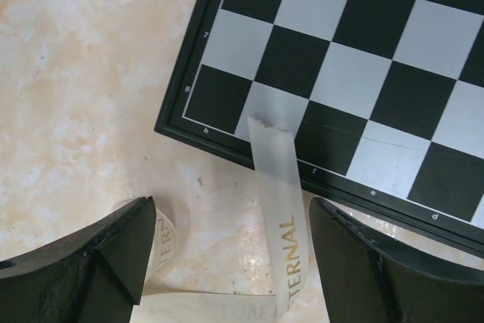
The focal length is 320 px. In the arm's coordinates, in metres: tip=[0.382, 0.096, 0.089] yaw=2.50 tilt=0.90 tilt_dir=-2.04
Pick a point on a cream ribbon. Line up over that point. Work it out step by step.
Cream ribbon: pixel (208, 312)
Going straight down, the gripper lands at: (254, 191)
Gap right in the picture ~ -0.034 m
Gap up in the picture ~ -0.089 m
Picture right, in the arm's axes = (cos(yaw), sin(yaw)) = (cos(2.50), sin(2.50)) = (-0.801, 0.598)
Picture up, in the arm's axes = (-sin(yaw), cos(yaw)) = (-0.598, -0.801)
Move = gap right * picture right + gap up * picture up = -0.034 * (-0.801, 0.598) + (-0.089) * (-0.598, -0.801) = (0.080, 0.051) m
New position = tip + move = (0.382, 0.096) + (0.080, 0.051) = (0.462, 0.147) m
Distance to move = sqrt(0.080**2 + 0.051**2) = 0.095 m
Lined up before the move (within 0.02 m)? 0.095 >= 0.02, so no
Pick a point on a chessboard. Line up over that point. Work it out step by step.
Chessboard: pixel (393, 68)
Going straight down, the gripper lands at: (254, 191)
Gap right in the picture ~ 0.083 m
Gap up in the picture ~ 0.072 m
Picture right, in the arm's axes = (cos(yaw), sin(yaw)) = (cos(2.50), sin(2.50)) = (-0.801, 0.598)
Picture up, in the arm's axes = (-sin(yaw), cos(yaw)) = (-0.598, -0.801)
Move = gap right * picture right + gap up * picture up = 0.083 * (-0.801, 0.598) + 0.072 * (-0.598, -0.801) = (-0.110, -0.008) m
New position = tip + move = (0.382, 0.096) + (-0.110, -0.008) = (0.272, 0.088) m
Distance to move = sqrt((-0.110)**2 + (-0.008)**2) = 0.110 m
Lined up before the move (within 0.02 m)? 0.110 >= 0.02, so no
